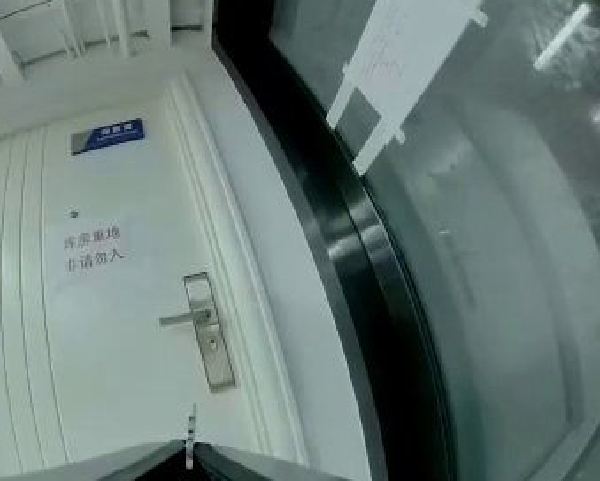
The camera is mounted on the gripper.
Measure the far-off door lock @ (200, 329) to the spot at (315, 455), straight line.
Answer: 469 millimeters
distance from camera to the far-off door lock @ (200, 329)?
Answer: 646 millimeters
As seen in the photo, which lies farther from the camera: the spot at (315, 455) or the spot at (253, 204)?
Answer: the spot at (253, 204)
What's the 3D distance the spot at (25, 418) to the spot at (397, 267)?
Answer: 1103 millimeters
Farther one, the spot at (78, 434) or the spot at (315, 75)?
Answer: the spot at (315, 75)
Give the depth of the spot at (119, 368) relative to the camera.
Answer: 527 millimeters
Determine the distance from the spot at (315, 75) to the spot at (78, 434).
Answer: 1294 millimeters
